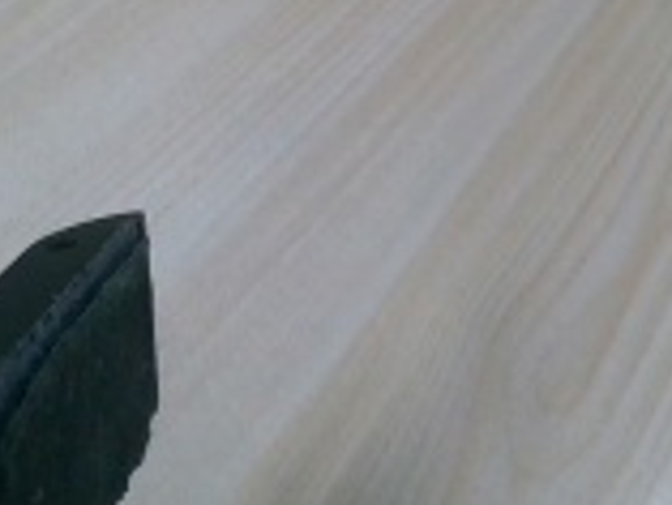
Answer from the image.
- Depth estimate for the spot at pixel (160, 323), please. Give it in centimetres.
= 15.5
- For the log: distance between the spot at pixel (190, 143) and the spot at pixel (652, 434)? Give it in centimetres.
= 10.0
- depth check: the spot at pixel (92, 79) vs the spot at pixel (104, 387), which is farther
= spot at pixel (92, 79)
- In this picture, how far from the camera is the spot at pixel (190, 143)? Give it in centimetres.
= 17.7
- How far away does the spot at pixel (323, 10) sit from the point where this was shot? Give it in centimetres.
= 20.6
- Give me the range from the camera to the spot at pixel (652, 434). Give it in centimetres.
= 16.4
